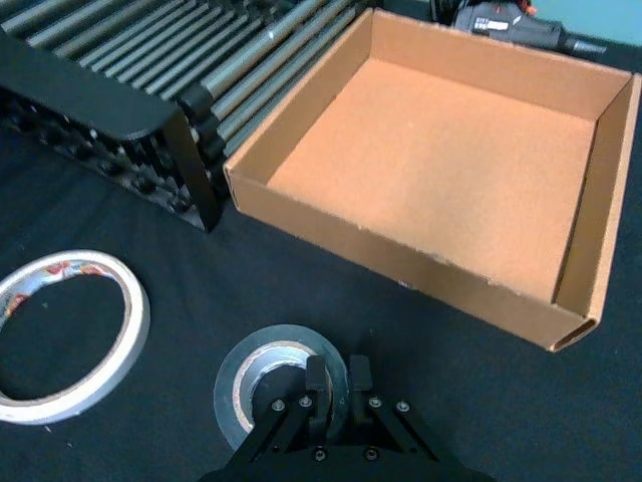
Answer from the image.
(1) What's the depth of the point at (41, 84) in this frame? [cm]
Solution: 19.2 cm
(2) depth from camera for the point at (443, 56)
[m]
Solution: 0.315 m
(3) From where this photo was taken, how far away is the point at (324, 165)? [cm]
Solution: 27.5 cm
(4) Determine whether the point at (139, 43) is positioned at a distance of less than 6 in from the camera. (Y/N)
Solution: N
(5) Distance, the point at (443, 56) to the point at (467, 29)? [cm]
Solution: 4.6 cm
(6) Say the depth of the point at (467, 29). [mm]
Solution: 333 mm
